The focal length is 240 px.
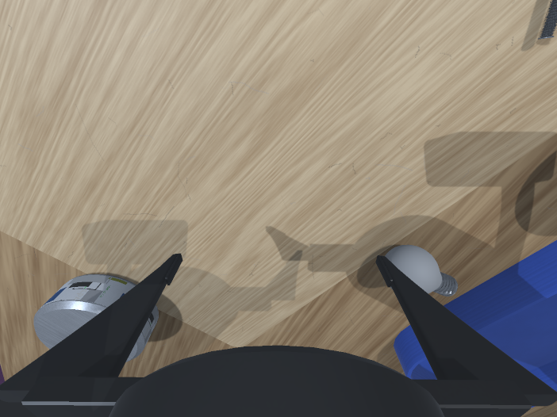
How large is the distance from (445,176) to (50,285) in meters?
0.335

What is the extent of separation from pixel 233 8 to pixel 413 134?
123 mm

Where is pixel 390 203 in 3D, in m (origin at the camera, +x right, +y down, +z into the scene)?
(0.082, -0.004, 0.172)

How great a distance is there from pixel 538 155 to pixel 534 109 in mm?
34

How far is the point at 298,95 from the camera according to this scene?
0.450 feet

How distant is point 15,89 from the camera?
0.136 meters

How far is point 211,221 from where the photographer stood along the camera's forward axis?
7.07 inches

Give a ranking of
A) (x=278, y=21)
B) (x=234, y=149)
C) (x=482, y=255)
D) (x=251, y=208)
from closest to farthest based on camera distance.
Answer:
(x=278, y=21) → (x=234, y=149) → (x=251, y=208) → (x=482, y=255)

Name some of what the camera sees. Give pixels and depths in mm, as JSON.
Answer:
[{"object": "can", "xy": [83, 307], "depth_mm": 177}, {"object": "bulb", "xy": [422, 269], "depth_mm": 160}, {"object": "tray", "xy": [519, 332], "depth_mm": 243}]

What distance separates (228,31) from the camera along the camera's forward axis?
12.3 cm

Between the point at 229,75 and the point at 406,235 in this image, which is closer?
the point at 229,75

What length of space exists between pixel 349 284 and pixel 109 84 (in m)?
0.225

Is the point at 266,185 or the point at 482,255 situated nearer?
the point at 266,185

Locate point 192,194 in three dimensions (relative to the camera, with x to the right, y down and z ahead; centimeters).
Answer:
(-6.1, -1.0, 16.9)

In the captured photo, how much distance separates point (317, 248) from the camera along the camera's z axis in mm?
192

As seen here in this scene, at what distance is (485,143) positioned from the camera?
0.494ft

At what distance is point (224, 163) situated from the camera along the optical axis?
0.157m

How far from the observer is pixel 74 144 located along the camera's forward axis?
15.2 cm
